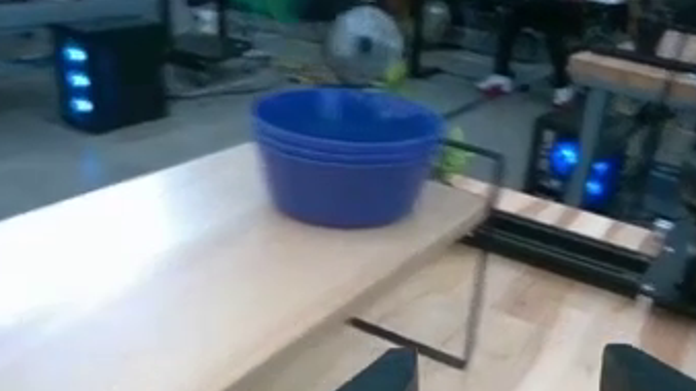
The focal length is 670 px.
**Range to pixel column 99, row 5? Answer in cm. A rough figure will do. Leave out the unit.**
353

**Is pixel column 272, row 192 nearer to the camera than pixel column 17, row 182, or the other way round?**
pixel column 272, row 192

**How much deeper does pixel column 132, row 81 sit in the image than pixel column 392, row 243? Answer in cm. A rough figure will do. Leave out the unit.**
287

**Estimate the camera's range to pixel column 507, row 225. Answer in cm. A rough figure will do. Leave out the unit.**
77

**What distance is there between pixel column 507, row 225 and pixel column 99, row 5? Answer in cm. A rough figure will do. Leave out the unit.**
321

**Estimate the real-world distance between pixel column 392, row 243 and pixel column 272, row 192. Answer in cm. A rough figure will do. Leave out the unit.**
8

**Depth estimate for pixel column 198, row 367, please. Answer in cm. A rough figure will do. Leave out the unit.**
28

